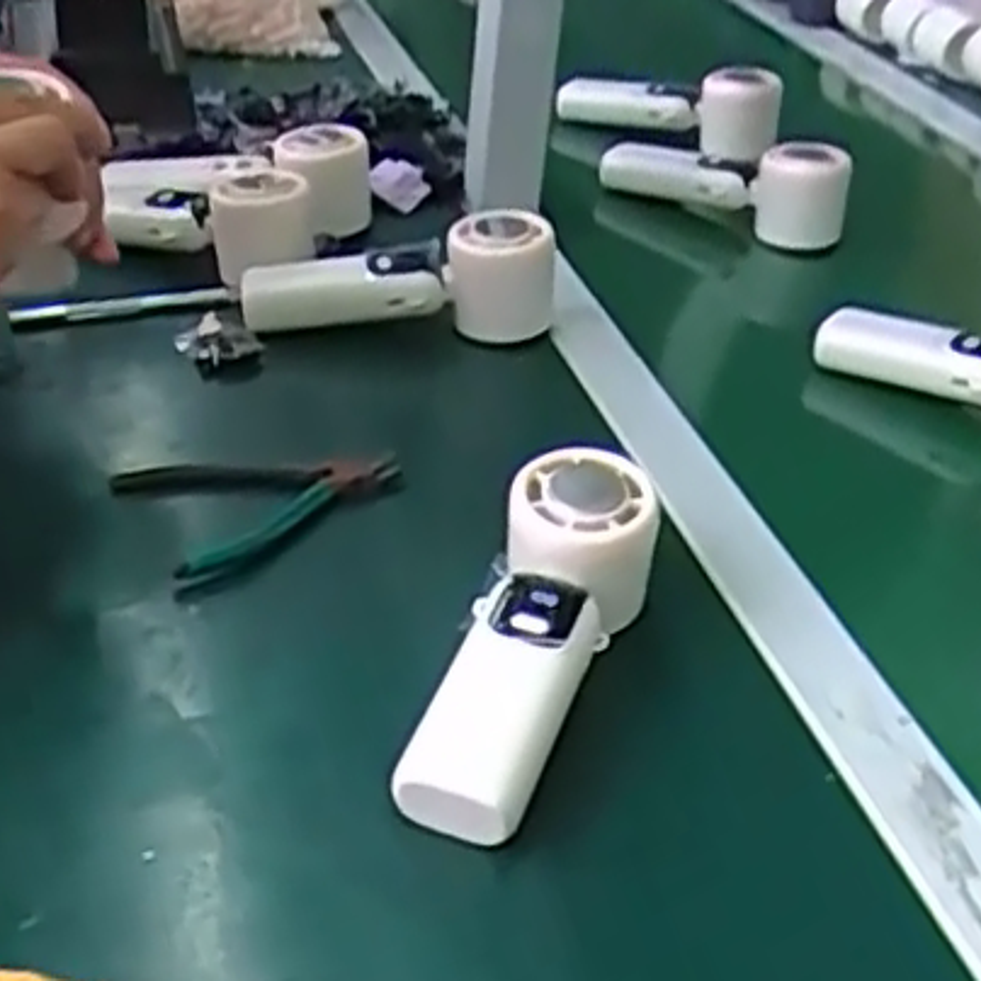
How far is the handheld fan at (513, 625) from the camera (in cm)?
50.1
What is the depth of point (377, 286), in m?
0.70
